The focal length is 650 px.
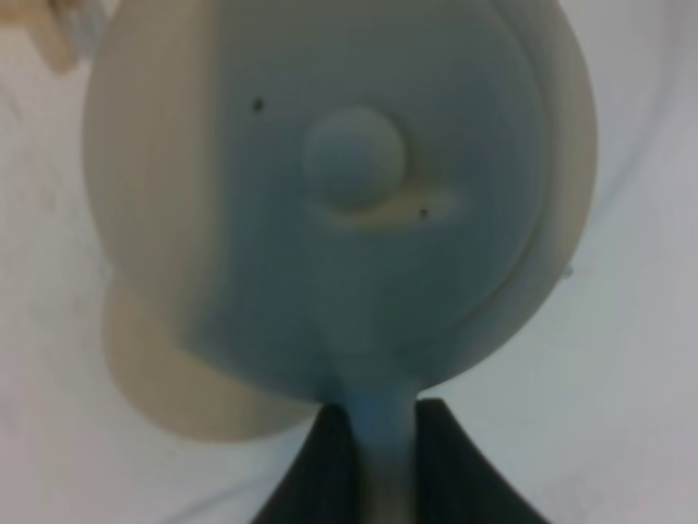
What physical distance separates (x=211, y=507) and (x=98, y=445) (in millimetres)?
59

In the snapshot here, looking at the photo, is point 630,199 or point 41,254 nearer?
point 41,254

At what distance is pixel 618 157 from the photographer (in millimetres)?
305

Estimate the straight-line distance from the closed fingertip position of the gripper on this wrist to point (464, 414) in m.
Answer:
0.207

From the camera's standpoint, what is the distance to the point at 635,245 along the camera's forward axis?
331 mm

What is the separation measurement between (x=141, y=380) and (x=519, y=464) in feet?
0.676

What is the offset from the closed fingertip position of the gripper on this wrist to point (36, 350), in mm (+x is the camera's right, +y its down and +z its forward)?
(-112, -1, 110)

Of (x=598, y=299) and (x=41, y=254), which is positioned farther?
(x=598, y=299)

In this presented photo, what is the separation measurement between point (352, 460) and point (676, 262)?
0.998ft

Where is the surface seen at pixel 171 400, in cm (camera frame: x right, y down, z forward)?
(-6.7, 5.1, 25.3)

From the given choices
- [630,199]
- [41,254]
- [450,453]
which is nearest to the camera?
[450,453]

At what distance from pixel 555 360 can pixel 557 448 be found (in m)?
0.055

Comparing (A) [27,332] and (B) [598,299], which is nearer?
(A) [27,332]

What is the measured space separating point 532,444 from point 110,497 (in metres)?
0.210

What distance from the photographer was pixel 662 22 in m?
0.288

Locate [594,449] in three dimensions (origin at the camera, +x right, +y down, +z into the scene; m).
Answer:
(0.138, 0.102, 0.369)

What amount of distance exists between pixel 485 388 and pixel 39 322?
0.199m

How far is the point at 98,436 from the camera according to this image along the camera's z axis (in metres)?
0.249

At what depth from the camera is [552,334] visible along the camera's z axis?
32.7 centimetres

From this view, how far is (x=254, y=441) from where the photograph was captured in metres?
0.277

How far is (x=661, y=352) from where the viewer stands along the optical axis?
365mm

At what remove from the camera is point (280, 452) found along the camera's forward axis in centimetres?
28.9

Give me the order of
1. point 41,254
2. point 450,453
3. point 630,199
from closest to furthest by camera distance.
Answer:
1. point 450,453
2. point 41,254
3. point 630,199

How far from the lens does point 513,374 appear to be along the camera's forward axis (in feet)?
1.065

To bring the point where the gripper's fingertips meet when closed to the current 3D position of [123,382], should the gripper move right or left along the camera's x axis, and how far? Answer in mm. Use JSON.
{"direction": "left", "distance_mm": 87}

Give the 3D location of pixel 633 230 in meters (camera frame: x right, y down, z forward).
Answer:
(0.141, -0.017, 0.327)

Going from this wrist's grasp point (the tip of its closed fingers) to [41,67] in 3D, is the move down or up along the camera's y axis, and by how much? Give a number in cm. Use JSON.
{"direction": "up", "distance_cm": 9.1}
